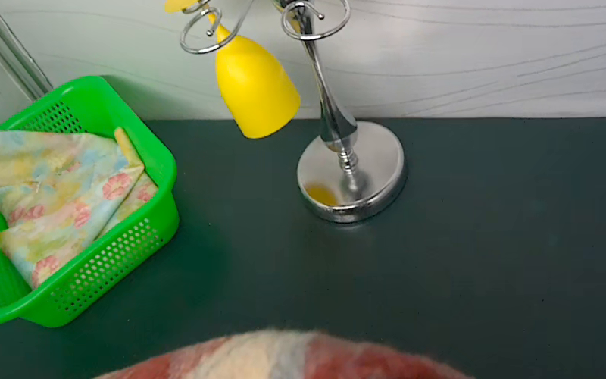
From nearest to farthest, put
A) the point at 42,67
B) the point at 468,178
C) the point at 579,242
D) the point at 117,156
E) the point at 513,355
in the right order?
the point at 513,355 < the point at 579,242 < the point at 468,178 < the point at 117,156 < the point at 42,67

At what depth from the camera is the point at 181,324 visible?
2.055ft

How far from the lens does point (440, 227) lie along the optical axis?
24.18 inches

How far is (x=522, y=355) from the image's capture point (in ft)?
1.644

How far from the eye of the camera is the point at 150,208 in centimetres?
63.7

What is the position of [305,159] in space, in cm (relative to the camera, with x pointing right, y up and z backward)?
(0.4, 4.2, -71.5)

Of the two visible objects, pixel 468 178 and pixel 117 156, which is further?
pixel 117 156

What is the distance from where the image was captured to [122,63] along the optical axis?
821mm

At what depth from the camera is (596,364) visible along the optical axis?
1.570 ft

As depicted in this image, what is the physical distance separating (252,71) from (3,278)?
412 millimetres

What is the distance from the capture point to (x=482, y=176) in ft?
2.117

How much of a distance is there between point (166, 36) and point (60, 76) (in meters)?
0.266

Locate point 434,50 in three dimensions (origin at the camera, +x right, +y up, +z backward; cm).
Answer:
(17.1, 17.0, -64.6)

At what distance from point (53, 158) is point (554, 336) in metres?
0.743

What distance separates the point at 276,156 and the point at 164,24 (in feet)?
0.805

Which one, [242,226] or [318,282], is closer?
[318,282]

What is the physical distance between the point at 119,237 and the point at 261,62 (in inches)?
10.49

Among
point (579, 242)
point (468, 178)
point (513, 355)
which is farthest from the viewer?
point (468, 178)

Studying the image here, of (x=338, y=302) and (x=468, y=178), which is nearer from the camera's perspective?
(x=338, y=302)

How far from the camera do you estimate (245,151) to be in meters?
0.792

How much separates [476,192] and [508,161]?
62 mm

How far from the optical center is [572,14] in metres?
0.561

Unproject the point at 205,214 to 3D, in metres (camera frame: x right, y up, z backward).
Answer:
(-0.137, -0.029, -0.728)
